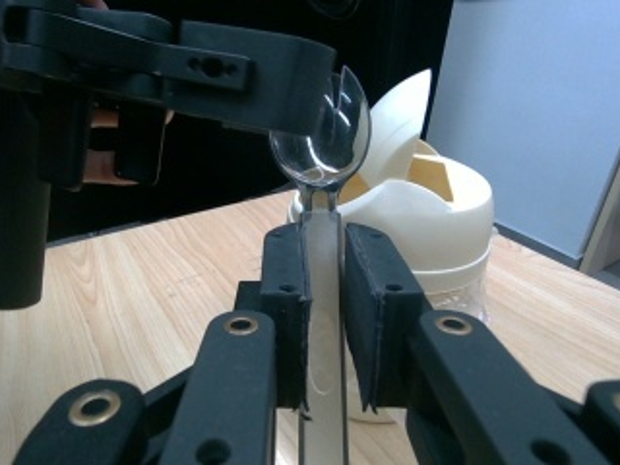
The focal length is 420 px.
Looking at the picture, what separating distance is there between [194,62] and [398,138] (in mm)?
134

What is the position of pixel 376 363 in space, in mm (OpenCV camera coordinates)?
(12, 25, 80)

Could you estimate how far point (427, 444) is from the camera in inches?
2.71

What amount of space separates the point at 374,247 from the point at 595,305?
43.2 cm

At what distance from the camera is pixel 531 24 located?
1356mm

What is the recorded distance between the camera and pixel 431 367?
2.61 inches

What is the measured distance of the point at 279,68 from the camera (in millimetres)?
109

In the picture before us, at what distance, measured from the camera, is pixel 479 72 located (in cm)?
152.0

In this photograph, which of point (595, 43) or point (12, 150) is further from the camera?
point (595, 43)

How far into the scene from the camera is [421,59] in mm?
1498

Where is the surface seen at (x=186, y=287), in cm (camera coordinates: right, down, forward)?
(-12.8, 5.8, 43.1)

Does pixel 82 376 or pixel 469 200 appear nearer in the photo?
pixel 469 200

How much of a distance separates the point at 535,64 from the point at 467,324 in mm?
1583

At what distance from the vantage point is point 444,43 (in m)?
1.510

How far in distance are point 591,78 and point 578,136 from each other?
0.562ft

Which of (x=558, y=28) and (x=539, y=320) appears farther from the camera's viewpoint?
(x=558, y=28)

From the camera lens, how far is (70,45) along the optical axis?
101 millimetres
